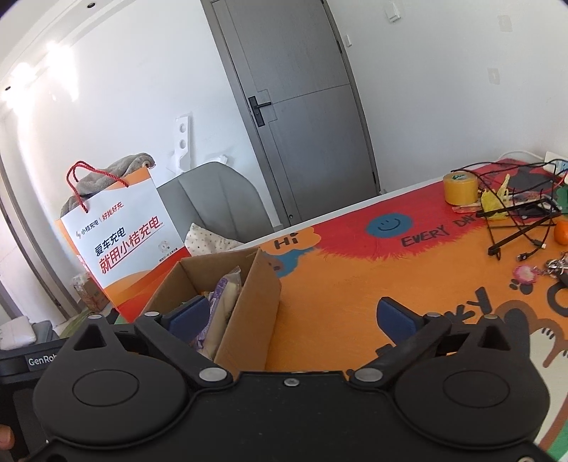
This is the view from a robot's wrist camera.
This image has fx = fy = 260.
the spot at (399, 125) depth value: 1.354 m.
deeper object, the spot at (372, 267) vs the spot at (135, 110): The spot at (135, 110).
camera range to the spot at (255, 235): 1.037 m.
camera range to the spot at (191, 128): 1.716 m.
the spot at (197, 364) camera distance: 0.060 m.
